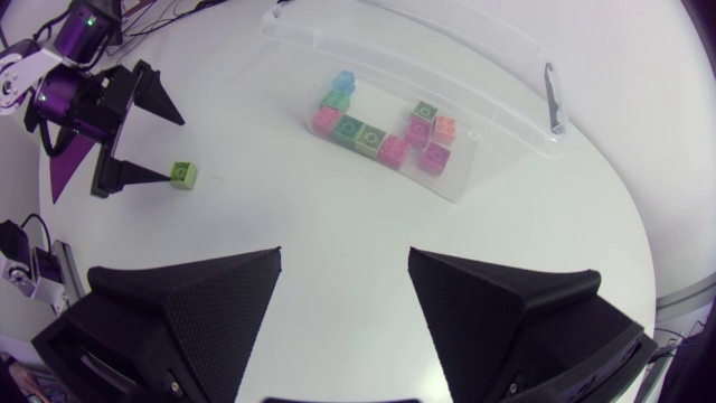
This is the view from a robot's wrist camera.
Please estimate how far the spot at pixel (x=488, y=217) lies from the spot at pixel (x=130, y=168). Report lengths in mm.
424 millimeters.
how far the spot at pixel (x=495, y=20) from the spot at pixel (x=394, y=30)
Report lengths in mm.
302 millimeters.
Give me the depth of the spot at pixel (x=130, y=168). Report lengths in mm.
188 millimeters.
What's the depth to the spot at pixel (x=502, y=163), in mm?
187 millimeters.
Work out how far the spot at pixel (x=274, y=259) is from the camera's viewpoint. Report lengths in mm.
104 millimeters.
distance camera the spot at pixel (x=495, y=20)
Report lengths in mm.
217 millimeters.
